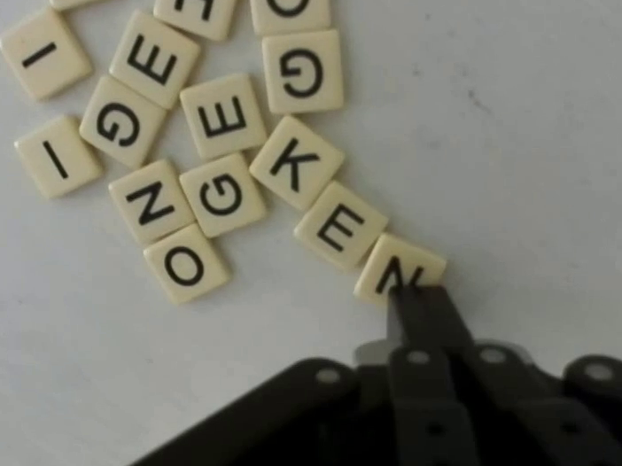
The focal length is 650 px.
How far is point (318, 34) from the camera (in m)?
0.157
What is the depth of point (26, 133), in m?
0.181
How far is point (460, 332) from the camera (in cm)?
13.8
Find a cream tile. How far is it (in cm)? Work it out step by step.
Position in the image: (294, 166)
Edges: (267, 142), (325, 185)
Size in the image = √((325 − 267)² + (185 − 142)²) = 72 px
Physical size ≈ 1.9 cm
Depth = focal length × physical size / size in the image = 650 × 1.9 / 72 = 17.2 cm
